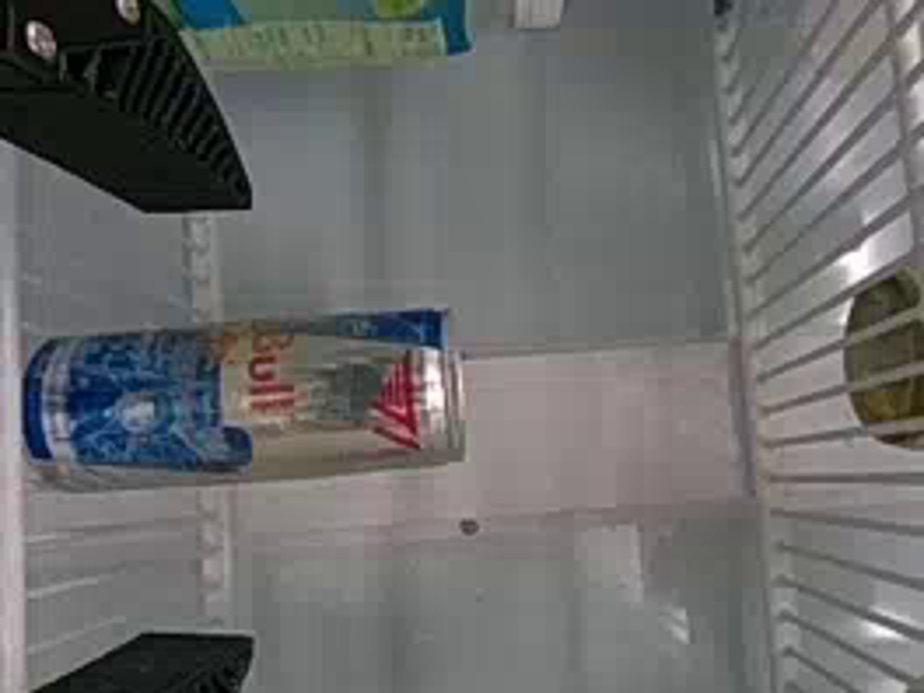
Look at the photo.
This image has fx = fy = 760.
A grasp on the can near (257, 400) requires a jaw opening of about 5.0 cm.
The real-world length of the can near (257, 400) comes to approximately 13.3 cm.
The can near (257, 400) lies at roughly 22.9 cm from the camera.
